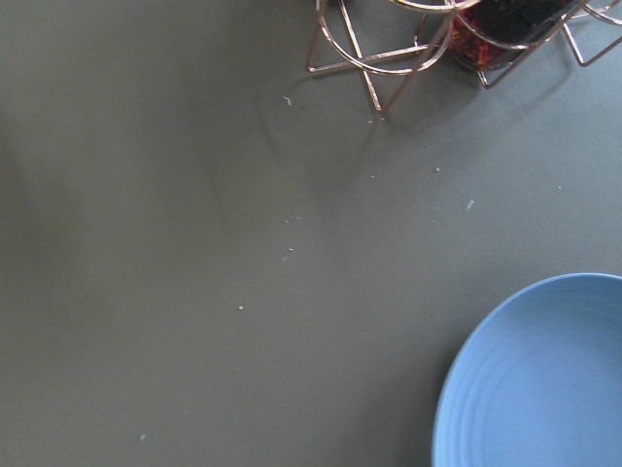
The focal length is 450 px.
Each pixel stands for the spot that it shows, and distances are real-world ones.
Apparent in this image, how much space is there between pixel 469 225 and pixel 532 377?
0.356 ft

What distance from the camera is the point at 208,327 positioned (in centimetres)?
27.7

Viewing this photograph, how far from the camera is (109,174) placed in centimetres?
28.4

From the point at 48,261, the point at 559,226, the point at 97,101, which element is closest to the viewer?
the point at 48,261

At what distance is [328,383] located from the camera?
0.925 ft

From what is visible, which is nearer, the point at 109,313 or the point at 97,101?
the point at 109,313

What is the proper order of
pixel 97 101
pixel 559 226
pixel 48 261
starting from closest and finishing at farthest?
pixel 48 261, pixel 97 101, pixel 559 226

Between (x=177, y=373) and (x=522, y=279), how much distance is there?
0.781ft

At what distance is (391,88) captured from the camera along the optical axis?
32.7cm

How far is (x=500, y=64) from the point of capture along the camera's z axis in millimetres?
337

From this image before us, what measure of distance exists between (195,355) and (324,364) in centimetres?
7.9

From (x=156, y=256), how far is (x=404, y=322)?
0.164m

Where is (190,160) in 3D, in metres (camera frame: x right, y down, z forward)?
(-0.078, -0.049, 0.294)

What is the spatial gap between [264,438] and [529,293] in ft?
0.612

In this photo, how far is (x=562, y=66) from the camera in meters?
0.356

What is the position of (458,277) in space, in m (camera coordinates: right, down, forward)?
(0.100, 0.028, 0.309)

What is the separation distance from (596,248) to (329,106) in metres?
0.220

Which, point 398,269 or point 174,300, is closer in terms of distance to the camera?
point 174,300

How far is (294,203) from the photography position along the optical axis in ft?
0.984

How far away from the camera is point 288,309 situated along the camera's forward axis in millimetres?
286

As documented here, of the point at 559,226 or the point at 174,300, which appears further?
the point at 559,226

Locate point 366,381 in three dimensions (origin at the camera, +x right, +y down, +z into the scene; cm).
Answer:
(3.5, 9.2, 28.6)

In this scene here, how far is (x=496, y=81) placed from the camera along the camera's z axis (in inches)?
13.48
